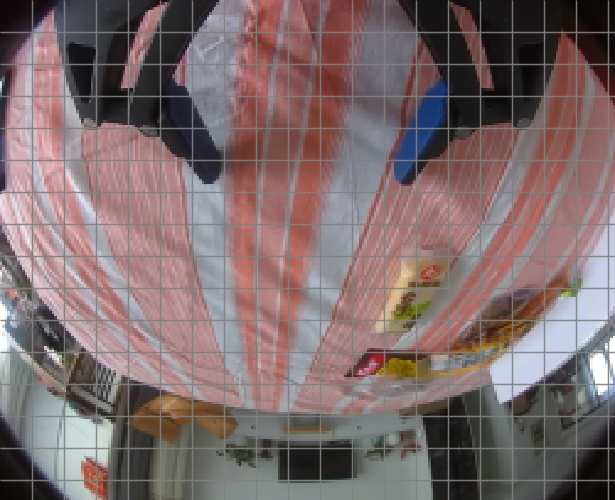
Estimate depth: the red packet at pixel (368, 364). about 248 mm
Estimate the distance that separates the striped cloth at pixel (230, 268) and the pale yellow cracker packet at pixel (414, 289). about 130 mm
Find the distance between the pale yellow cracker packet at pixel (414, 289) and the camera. about 153 mm
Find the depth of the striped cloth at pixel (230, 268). about 159 mm
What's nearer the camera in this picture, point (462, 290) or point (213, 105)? point (213, 105)
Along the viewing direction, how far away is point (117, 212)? about 126 mm
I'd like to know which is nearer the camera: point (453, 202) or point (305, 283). point (453, 202)
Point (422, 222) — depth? about 137 mm
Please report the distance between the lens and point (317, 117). about 100 mm
